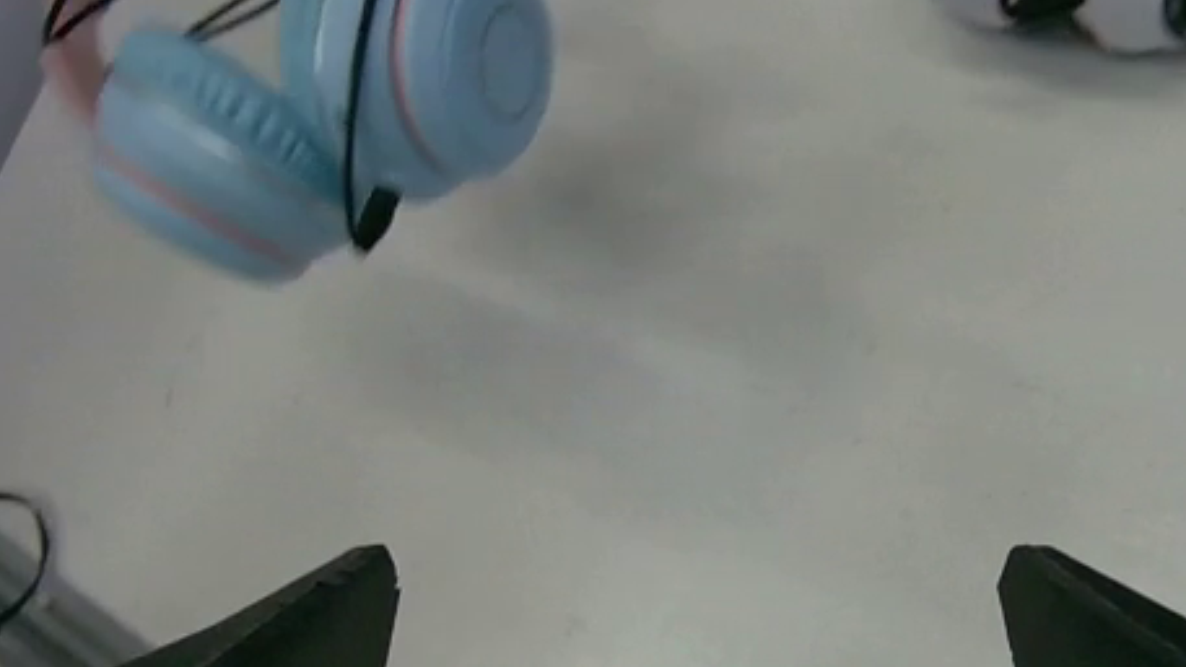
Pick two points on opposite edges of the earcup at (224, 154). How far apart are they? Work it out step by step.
True size ≈ 5.2 cm
Edge pixels: (172, 243), (265, 87)
Size in pixels = √((265 - 172)² + (243 - 87)²) = 182 px
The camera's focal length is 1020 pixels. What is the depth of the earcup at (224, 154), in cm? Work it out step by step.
Distance from the camera = focal length × true size / size in pixels = 1020 × 5.2 / 182 = 29.1 cm
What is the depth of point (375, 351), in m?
0.52
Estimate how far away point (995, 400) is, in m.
0.38
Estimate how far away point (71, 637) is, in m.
0.55
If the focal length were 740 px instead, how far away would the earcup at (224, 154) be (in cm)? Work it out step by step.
Distance from the camera = focal length × true size / size in pixels = 740 × 5.2 / 182 = 21.1 cm
